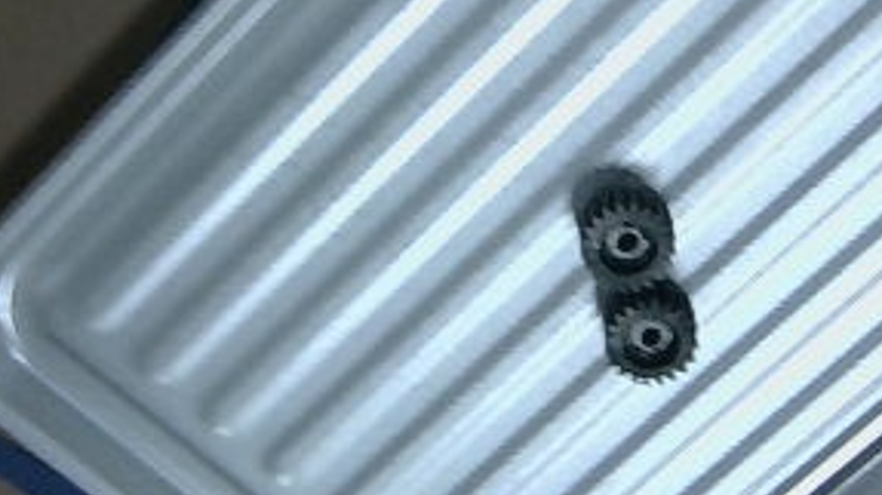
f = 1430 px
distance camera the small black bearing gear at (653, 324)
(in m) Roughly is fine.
0.33 meters.
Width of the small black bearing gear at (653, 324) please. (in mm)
21 millimeters.
